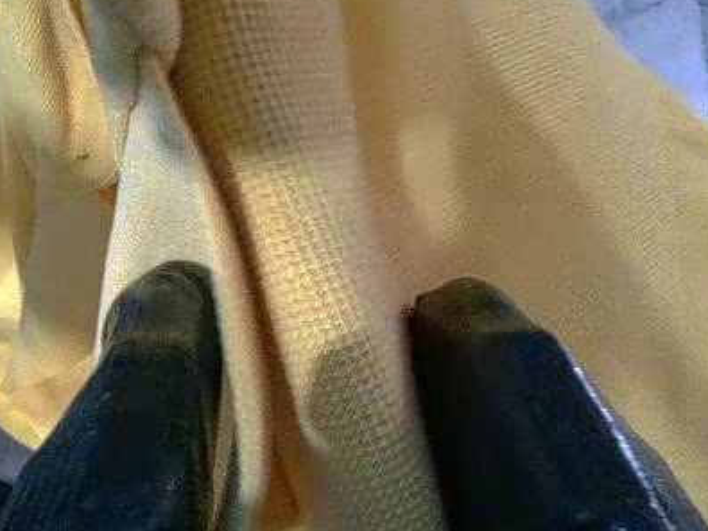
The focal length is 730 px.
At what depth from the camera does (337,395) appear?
0.238 feet

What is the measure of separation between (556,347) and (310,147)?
0.031m

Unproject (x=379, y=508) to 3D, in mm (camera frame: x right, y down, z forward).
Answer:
(2, 24, 71)

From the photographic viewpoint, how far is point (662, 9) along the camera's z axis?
1124 mm

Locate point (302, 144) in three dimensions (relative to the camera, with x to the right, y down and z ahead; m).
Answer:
(-0.005, -0.012, 0.074)

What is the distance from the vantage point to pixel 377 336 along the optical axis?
74mm

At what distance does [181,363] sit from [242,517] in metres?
0.021

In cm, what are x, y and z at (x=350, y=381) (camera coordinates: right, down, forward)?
(0.0, 1.2, 7.3)

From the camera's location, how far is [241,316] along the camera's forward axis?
74mm

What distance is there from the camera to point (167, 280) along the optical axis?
77 millimetres

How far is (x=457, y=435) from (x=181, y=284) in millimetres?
32

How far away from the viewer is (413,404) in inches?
2.94

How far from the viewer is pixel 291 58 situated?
0.243ft

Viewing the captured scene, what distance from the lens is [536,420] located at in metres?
0.064

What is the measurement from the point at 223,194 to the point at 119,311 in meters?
0.016

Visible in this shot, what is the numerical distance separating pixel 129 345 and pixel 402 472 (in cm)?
2.9

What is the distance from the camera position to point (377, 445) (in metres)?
0.072
